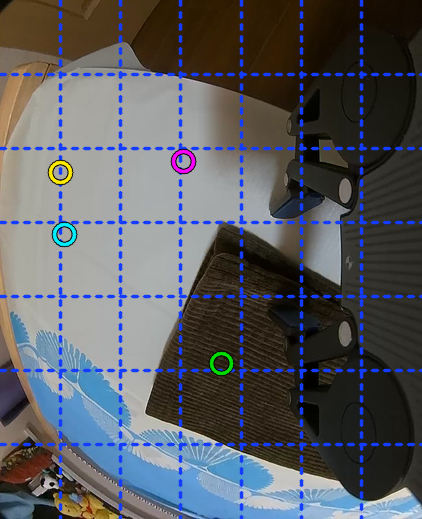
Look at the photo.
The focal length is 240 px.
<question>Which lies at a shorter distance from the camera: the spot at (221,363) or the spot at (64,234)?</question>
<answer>the spot at (221,363)</answer>
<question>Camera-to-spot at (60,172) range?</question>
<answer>about 20.9 cm</answer>
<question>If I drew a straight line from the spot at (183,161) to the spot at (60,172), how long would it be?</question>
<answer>about 15.2 cm</answer>
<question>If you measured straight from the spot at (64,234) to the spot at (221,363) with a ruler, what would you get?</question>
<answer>about 21.7 cm</answer>
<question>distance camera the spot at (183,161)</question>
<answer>about 16.7 cm</answer>
